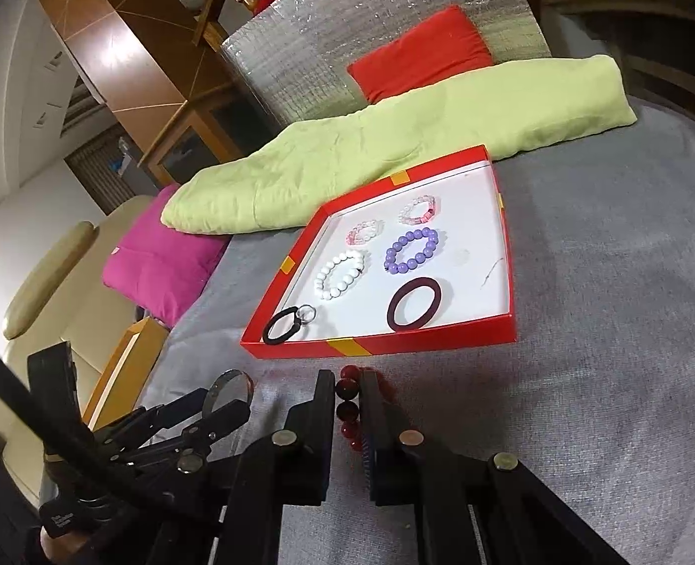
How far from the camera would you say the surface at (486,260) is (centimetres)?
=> 23.6 cm.
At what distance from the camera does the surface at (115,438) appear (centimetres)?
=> 15.7 cm.
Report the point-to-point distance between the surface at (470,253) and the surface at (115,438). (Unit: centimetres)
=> 32.8 cm.
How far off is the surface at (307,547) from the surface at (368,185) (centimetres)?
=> 42.2 cm.
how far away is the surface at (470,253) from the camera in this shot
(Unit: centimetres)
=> 25.1 cm.
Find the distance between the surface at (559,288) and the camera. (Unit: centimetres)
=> 18.2 cm.
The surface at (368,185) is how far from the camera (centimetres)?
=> 42.2 cm.
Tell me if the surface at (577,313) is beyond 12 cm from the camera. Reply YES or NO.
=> YES.
